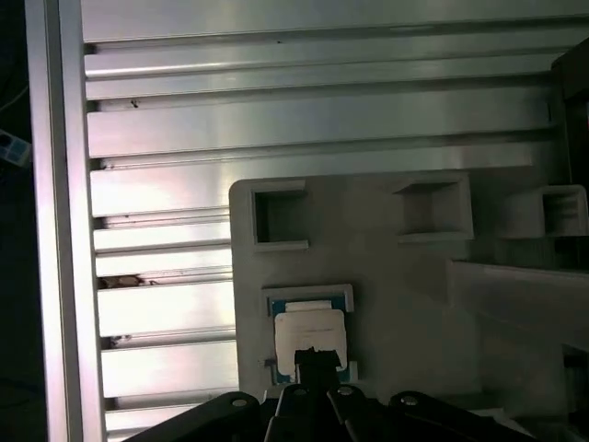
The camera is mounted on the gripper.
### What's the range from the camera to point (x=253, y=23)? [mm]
250 millimetres.

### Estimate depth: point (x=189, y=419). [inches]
3.8 inches.

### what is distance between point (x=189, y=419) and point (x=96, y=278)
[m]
0.179 metres.

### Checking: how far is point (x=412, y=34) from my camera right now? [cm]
25.4 centimetres.

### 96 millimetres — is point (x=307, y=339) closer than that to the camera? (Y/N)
N.

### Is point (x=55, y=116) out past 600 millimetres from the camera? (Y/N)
N.

